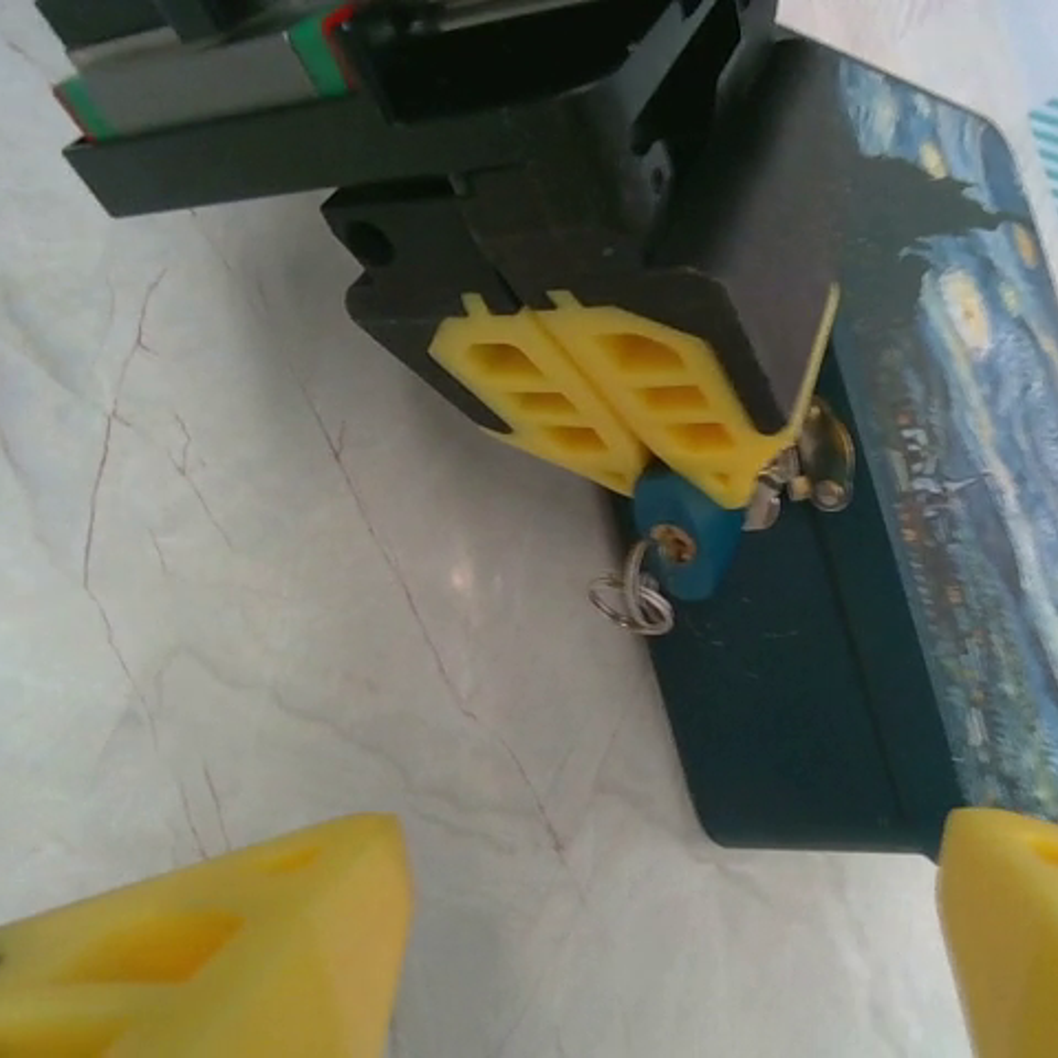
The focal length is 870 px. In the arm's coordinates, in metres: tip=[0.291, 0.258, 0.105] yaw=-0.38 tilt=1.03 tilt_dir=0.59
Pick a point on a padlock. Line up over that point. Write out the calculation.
Padlock: pixel (684, 552)
Spot straight below the gripper: (325, 844)
Error right in the image ≈ 0.026 m
Error up in the image ≈ 0.046 m
Image right, in the arm's axes = (cos(yaw), sin(yaw)) = (cos(-0.38), sin(-0.38)) = (0.929, -0.371)
Image up, in the arm's axes = (-sin(yaw), cos(yaw)) = (0.371, 0.929)
Move = error right · image right + error up · image up = 0.026 · (0.929, -0.371) + 0.046 · (0.371, 0.929) = (0.041, 0.033) m
Goal = tip + move = (0.291, 0.258) + (0.041, 0.033) = (0.332, 0.291) m
Length of the move = √(0.041² + 0.033²) = 0.053 m
Lined up to begin with (within 0.02 m)? 0.053 ≥ 0.02, so no
